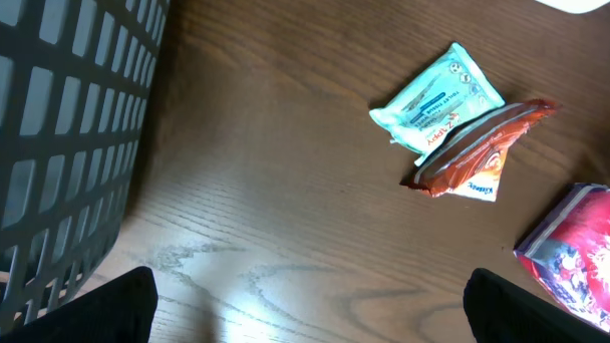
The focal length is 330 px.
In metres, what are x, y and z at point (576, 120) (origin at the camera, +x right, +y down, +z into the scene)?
(0.338, -0.063, 0.398)

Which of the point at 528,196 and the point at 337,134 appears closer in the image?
the point at 337,134

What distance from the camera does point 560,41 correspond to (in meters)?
0.38

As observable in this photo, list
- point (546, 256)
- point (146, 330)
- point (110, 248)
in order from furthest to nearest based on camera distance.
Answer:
point (546, 256) → point (110, 248) → point (146, 330)

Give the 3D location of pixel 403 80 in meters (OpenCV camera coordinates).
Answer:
(0.109, -0.100, 0.358)

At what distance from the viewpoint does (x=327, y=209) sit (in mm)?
364

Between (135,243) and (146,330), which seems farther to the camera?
(135,243)

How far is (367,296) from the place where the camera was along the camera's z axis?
384mm

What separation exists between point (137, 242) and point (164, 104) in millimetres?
144

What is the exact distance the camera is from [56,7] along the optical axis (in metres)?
0.13

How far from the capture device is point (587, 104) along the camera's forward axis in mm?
397

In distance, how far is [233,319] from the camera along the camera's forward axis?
0.36 meters

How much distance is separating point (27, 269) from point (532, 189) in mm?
483

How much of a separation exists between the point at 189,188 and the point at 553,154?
0.43 m

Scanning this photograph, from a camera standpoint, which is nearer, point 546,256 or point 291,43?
point 291,43

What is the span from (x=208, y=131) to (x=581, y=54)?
450 mm

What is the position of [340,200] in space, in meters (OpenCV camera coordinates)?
(0.040, 0.032, 0.365)

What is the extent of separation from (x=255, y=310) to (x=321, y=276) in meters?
0.08

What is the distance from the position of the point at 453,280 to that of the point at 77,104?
0.41m

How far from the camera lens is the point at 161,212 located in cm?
33.7

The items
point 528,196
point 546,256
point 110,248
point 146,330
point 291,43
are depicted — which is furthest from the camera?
point 528,196

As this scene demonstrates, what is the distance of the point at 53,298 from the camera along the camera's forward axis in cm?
19.0

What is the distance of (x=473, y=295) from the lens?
91 millimetres
